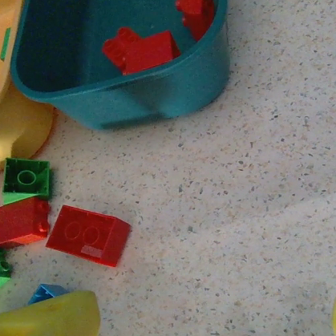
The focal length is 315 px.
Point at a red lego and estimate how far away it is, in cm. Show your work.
Position in the image: (87, 233)
Edge pixels: (54, 223), (124, 245)
Size in pixels = sqrt((124 - 54)^2 + (245 - 223)^2) = 73 px
Actual size ≈ 5.2 cm
Distance from the camera = focal length * actual size / size in pixels = 315 * 5.2 / 73 = 22.4 cm
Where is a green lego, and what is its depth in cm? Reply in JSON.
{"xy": [28, 177], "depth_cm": 25.3}
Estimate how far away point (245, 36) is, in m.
0.264
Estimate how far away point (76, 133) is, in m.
0.278
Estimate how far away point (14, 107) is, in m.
0.235
